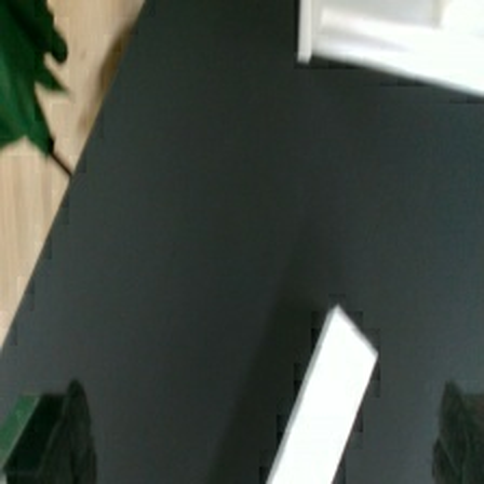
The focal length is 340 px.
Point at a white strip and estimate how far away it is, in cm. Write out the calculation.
Location: (329, 400)
Endpoints: (300, 393), (356, 413)
Span in the image = √((356 − 300)² + (413 − 393)²) = 59 px
Real span ≈ 2.4 cm
Depth = focal length × real span ÷ span in the image = 340 × 2.4 ÷ 59 = 13.8 cm
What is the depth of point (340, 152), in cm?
18.8
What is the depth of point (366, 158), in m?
0.186
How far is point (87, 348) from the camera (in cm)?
19.6
